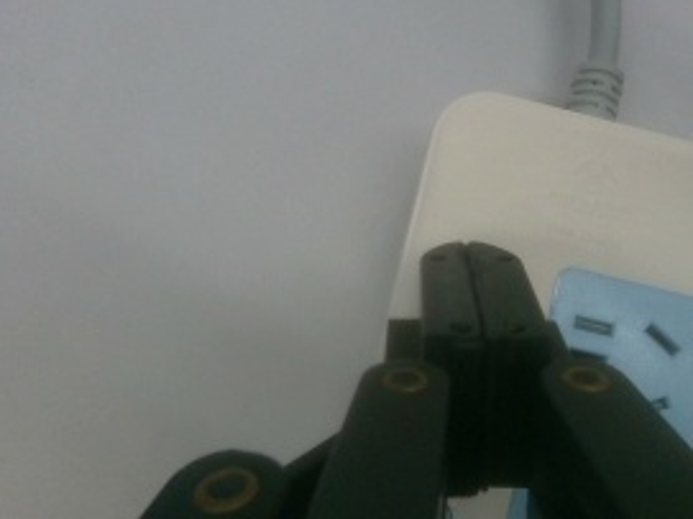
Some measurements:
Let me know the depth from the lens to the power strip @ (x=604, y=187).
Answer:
0.110 metres
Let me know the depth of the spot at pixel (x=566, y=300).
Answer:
0.107 metres
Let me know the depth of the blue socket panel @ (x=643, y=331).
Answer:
0.105 metres
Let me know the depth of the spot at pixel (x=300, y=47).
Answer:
0.148 metres
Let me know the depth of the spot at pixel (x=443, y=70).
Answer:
0.145 metres
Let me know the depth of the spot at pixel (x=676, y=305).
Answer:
0.105 metres
